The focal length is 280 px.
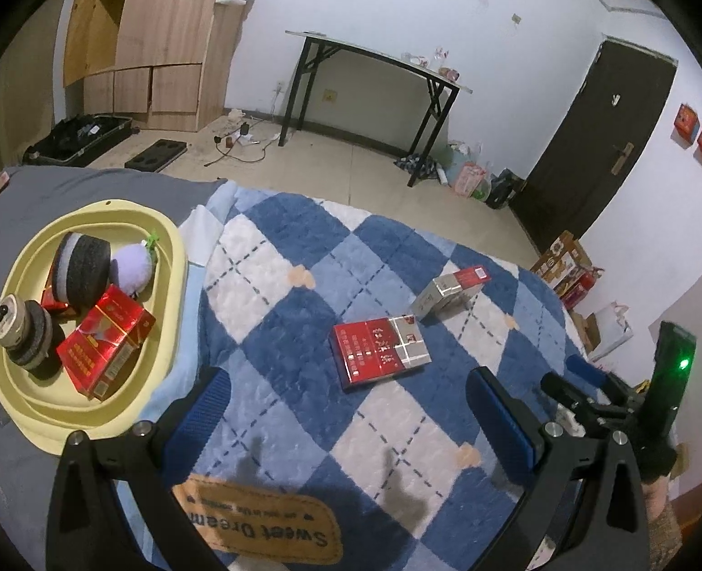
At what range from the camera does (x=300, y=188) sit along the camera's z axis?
1.297m

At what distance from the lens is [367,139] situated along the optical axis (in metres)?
1.866

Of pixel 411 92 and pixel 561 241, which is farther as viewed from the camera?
pixel 411 92

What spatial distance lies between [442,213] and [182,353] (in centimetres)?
163.7

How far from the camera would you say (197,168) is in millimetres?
1155

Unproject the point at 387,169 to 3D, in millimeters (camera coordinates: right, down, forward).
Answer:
(241, -770, 1741)

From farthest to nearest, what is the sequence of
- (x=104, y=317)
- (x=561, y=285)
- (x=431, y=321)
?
(x=561, y=285), (x=431, y=321), (x=104, y=317)

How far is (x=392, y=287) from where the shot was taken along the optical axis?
325 mm

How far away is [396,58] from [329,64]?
62.6 cm

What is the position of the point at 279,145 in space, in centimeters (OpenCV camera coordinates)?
(-43.0, -85.2, 151.9)

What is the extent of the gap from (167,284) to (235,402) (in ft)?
0.417

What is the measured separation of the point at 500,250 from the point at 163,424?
1.838 metres

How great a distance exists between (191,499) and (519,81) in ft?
7.892

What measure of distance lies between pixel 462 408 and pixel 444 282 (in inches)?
5.34

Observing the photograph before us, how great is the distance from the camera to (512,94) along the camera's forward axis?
141.7 cm

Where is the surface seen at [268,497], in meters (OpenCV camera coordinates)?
(-0.063, 0.165, 0.165)

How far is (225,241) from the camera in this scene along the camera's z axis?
0.290 meters

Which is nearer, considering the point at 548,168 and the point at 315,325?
the point at 315,325

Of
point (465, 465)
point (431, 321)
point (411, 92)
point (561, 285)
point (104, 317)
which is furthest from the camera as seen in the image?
point (411, 92)

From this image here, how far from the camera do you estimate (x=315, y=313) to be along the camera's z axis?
0.277 m

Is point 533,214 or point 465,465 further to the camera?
point 533,214

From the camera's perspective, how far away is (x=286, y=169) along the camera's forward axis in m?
1.366

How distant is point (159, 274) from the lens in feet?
0.743
